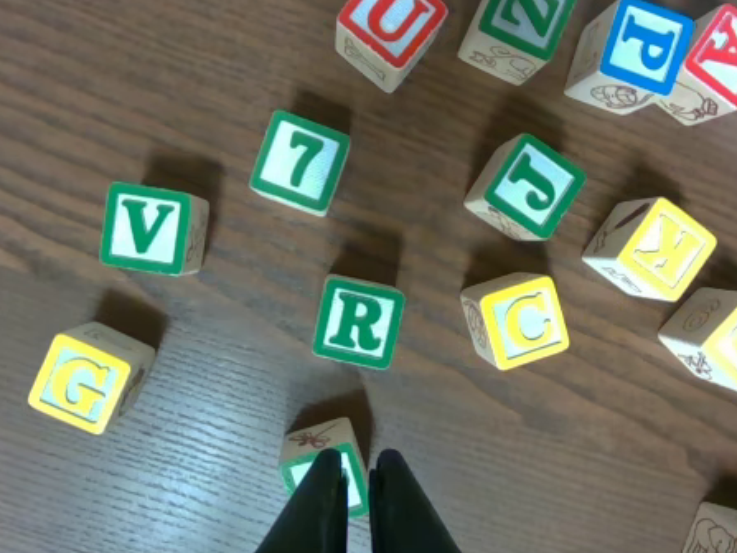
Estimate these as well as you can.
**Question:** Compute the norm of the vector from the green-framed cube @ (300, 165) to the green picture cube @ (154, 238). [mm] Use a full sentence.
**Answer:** In the real scene, the green-framed cube @ (300, 165) and the green picture cube @ (154, 238) are separated by 59 mm, point to point.

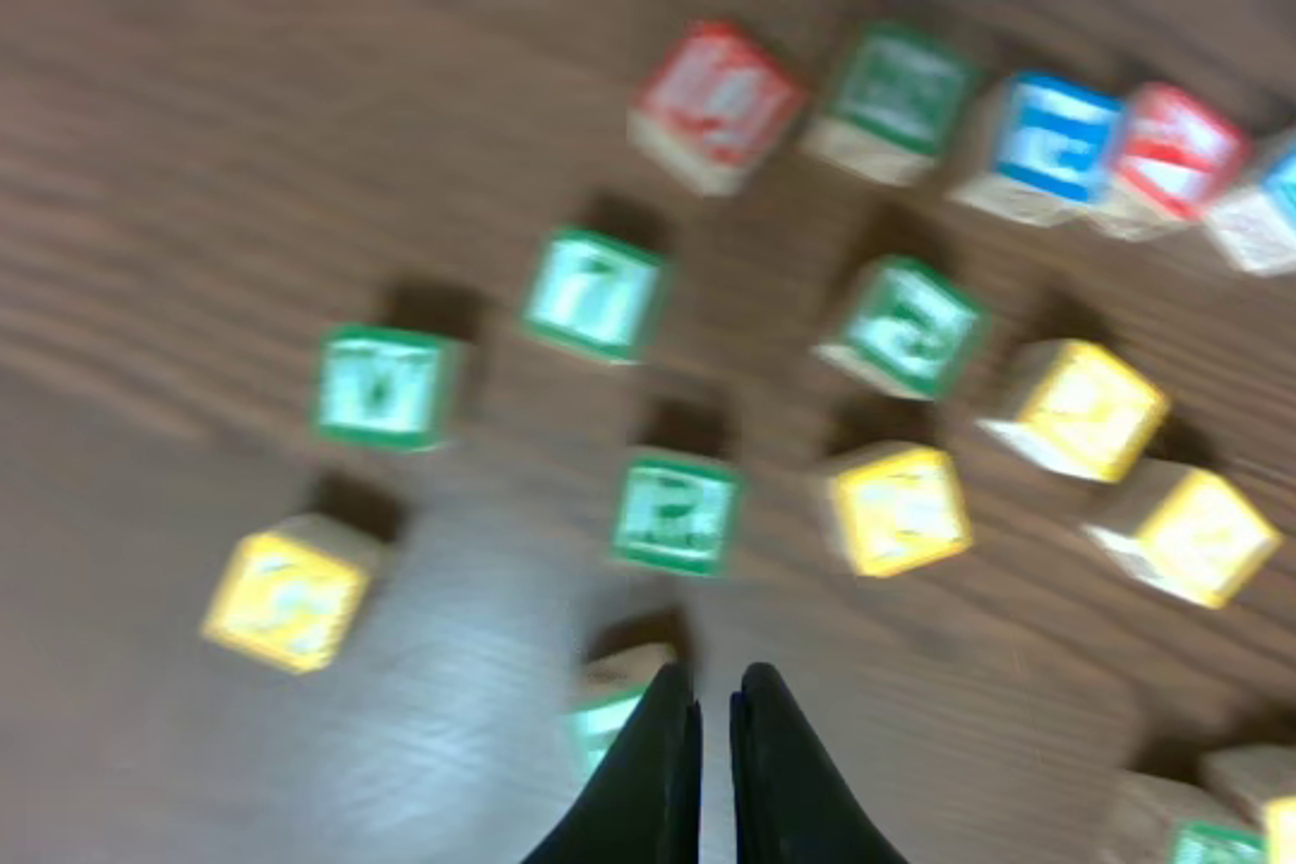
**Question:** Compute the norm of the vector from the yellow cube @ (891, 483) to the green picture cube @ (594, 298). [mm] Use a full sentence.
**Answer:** In the real scene, the yellow cube @ (891, 483) and the green picture cube @ (594, 298) are separated by 94 mm, point to point.

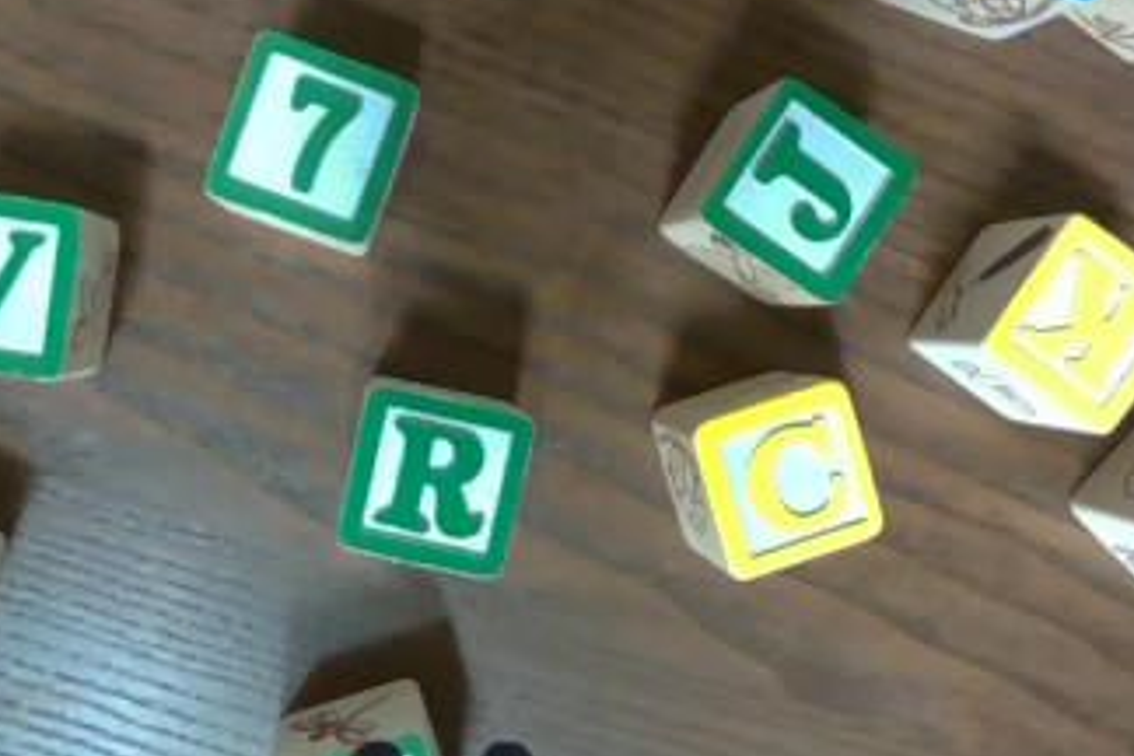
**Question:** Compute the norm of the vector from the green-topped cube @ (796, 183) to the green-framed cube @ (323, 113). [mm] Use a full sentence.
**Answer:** In the real scene, the green-topped cube @ (796, 183) and the green-framed cube @ (323, 113) are separated by 83 mm, point to point.

